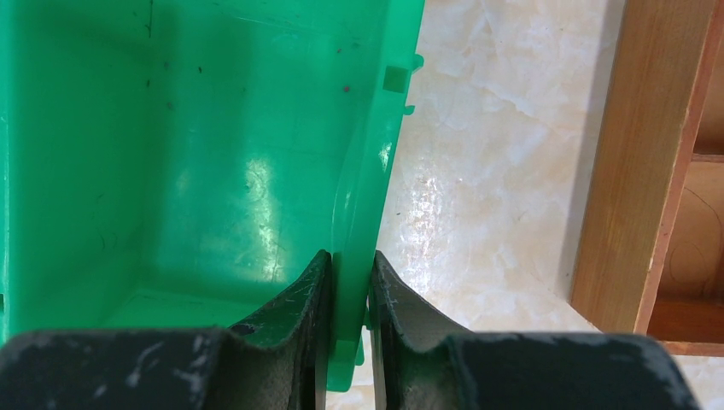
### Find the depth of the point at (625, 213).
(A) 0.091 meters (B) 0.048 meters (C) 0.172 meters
C

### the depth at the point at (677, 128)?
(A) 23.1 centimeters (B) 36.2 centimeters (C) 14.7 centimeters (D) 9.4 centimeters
C

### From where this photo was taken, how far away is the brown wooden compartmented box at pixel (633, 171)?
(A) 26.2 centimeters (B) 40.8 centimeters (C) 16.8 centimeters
C

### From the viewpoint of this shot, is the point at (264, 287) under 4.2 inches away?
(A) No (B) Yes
A

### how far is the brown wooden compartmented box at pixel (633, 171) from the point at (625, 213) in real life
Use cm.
2.0 centimeters

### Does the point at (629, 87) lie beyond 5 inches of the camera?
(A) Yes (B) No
A

